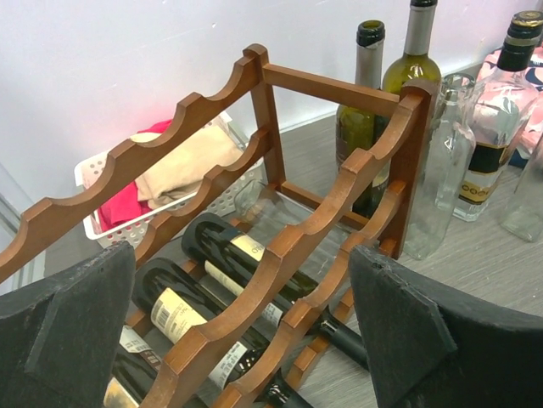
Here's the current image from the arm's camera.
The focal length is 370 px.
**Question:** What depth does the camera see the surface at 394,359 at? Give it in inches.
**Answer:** 4.1

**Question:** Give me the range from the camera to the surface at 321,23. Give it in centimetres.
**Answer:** 68.2

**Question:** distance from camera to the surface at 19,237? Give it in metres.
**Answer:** 0.307

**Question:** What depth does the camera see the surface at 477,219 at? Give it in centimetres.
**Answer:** 55.8

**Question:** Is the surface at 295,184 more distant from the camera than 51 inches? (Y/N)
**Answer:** N

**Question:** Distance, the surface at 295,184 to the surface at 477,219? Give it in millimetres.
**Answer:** 284

